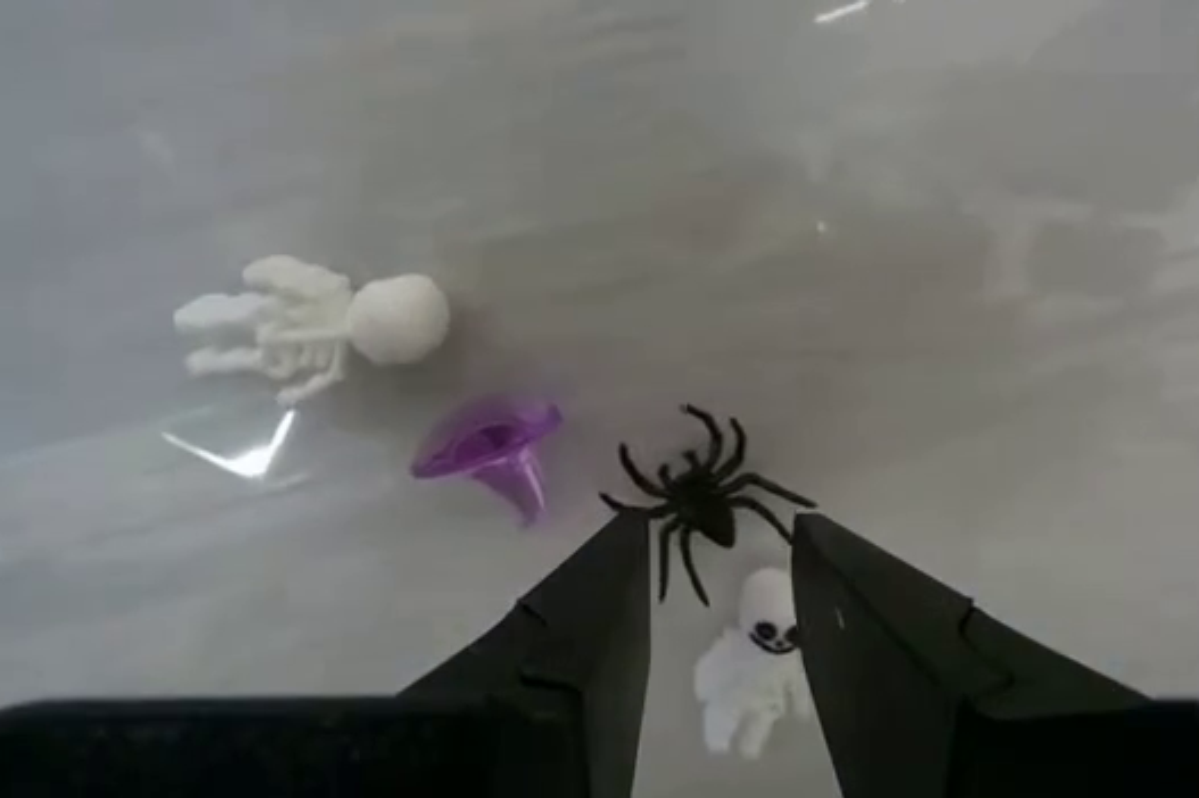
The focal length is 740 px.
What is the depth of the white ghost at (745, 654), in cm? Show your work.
Physical size ≈ 2.8 cm
Edge pixels: (737, 601), (762, 749)
Size in the image = √((762 - 737)² + (749 - 601)²) = 150 px
Depth = focal length × physical size / size in the image = 740 × 2.8 / 150 = 13.8 cm
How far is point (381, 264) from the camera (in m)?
0.109
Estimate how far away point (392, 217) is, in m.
0.107
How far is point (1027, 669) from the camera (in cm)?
6.2
